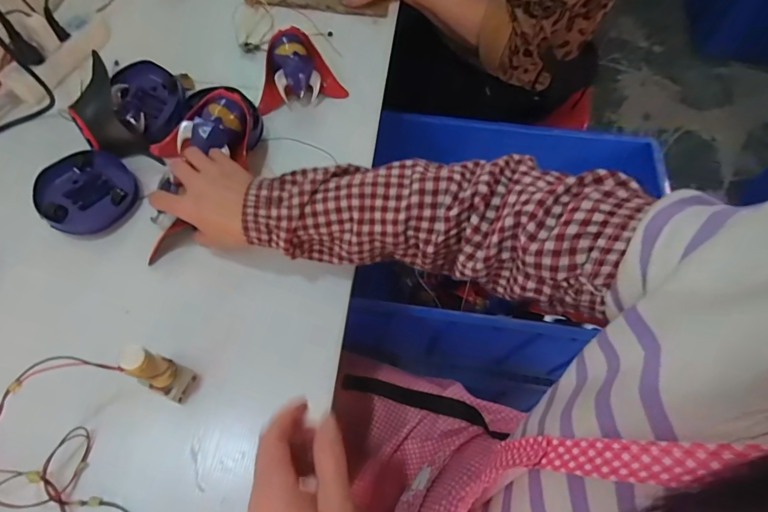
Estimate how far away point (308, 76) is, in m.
0.52
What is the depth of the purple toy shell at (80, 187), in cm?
48.1
